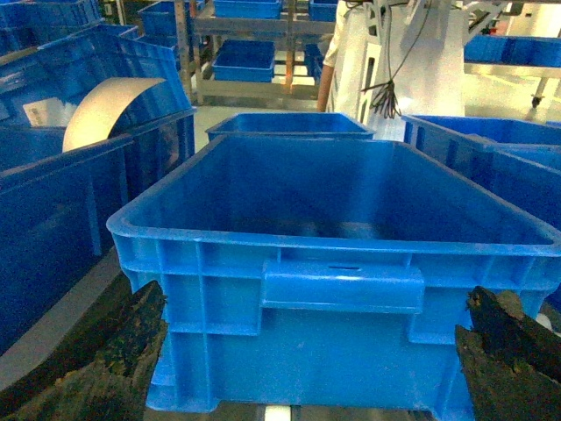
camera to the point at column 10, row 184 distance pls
33.3 cm
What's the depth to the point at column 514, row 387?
7.7 cm
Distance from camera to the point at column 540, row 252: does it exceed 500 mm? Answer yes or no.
no
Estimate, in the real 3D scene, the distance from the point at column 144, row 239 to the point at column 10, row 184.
20.5 cm
